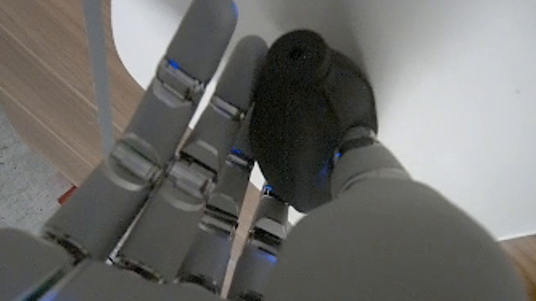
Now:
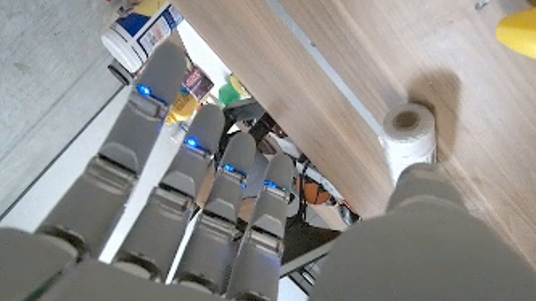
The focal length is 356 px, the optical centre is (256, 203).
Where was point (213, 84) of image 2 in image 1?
hidden
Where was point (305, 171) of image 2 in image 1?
out of view
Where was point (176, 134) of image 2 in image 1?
out of view
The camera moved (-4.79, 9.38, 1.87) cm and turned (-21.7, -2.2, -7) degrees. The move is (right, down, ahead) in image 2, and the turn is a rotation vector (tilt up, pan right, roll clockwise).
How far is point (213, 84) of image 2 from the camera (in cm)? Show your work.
In image 1: hidden, so can't triangulate
Depth by eye: about 122.1 cm
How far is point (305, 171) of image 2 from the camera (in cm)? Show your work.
In image 1: out of view, so can't triangulate
Depth by eye: about 94.1 cm
